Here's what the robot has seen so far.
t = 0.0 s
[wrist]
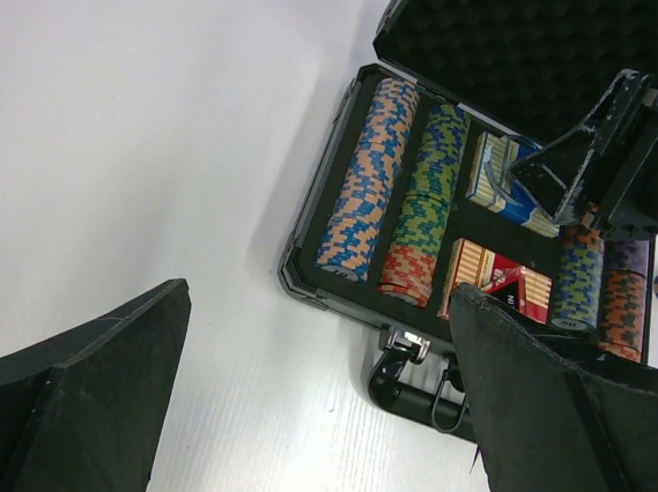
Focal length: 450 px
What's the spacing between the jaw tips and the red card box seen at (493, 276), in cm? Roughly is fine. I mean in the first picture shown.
25 cm
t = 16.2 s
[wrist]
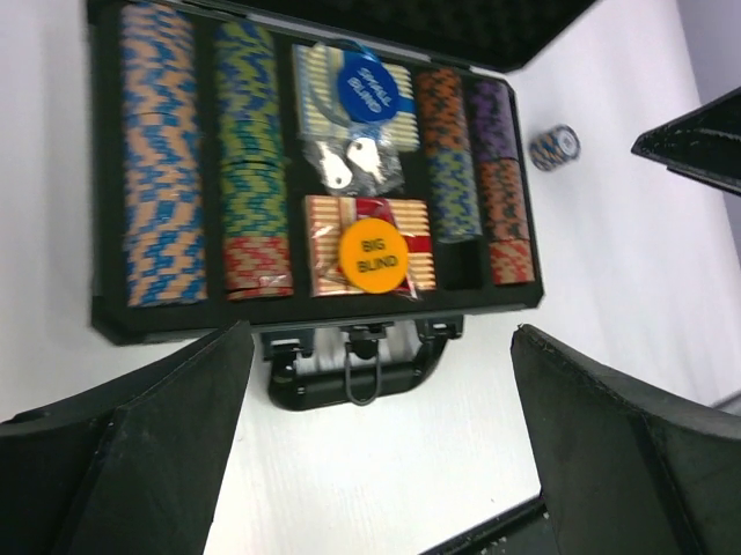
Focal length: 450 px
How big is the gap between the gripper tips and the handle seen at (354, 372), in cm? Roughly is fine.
19 cm
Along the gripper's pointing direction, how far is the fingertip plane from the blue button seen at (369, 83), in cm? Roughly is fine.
22 cm
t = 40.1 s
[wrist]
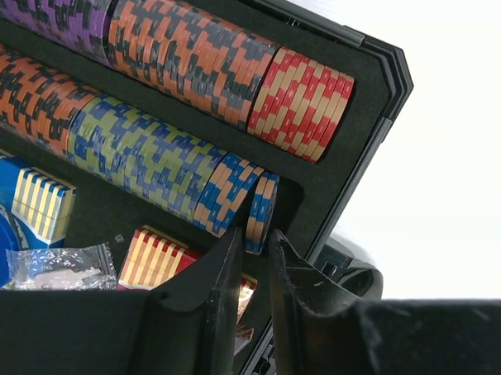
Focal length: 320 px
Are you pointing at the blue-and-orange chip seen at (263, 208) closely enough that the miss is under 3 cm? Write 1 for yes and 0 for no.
1
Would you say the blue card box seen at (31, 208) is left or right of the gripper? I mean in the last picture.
left
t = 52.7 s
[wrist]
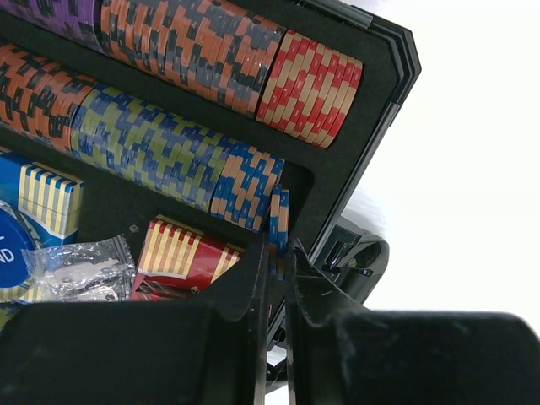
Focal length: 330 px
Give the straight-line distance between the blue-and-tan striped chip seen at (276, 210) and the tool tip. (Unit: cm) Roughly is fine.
2 cm
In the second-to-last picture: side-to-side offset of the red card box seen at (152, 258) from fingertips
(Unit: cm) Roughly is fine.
left: 5 cm
